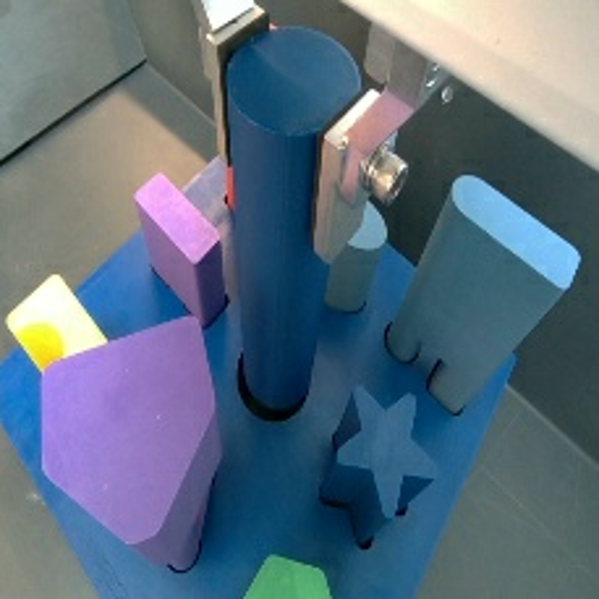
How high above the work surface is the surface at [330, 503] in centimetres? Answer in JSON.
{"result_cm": 5.4}

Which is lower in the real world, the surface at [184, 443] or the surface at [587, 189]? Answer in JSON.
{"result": "surface at [587, 189]"}

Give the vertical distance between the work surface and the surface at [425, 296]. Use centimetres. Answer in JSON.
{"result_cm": 10.0}

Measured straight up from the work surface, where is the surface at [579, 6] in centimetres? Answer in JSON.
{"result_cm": 24.7}

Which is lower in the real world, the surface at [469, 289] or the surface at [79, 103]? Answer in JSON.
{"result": "surface at [79, 103]"}

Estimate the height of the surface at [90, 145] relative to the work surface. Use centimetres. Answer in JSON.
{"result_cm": 0.0}

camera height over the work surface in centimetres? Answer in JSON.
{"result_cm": 27.6}

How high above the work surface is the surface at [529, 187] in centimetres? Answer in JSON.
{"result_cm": 9.9}

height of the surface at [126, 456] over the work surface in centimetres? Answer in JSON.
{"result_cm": 14.9}

